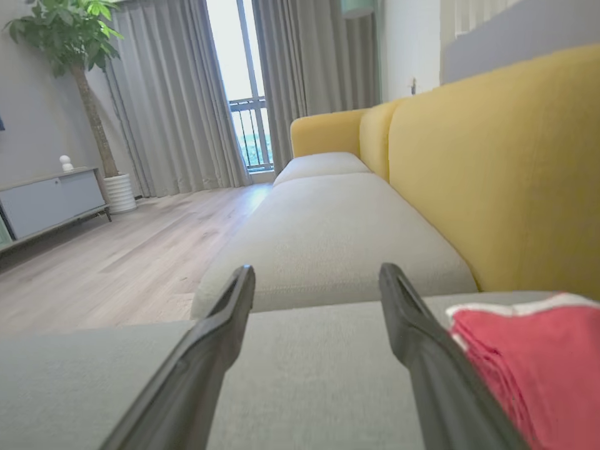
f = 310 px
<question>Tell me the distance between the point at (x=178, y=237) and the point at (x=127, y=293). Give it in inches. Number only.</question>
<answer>29.5</answer>
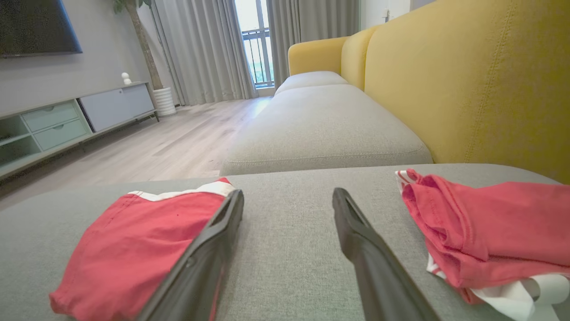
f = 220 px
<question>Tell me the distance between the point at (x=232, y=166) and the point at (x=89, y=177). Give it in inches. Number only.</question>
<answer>58.6</answer>
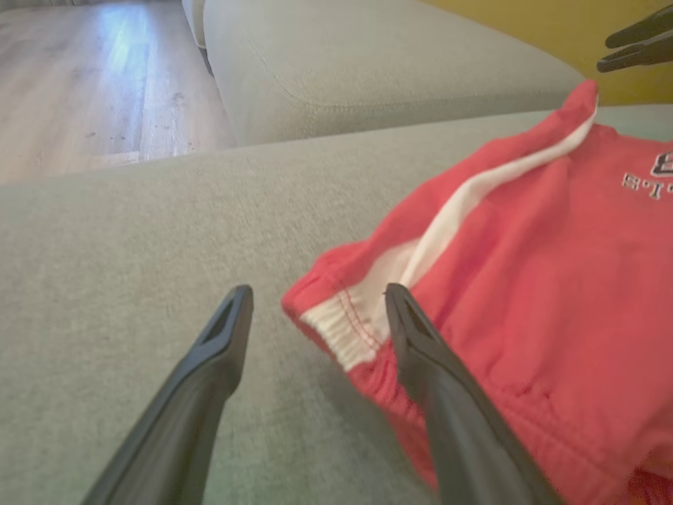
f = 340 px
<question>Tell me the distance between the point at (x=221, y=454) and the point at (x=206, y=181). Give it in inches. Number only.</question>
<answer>6.4</answer>
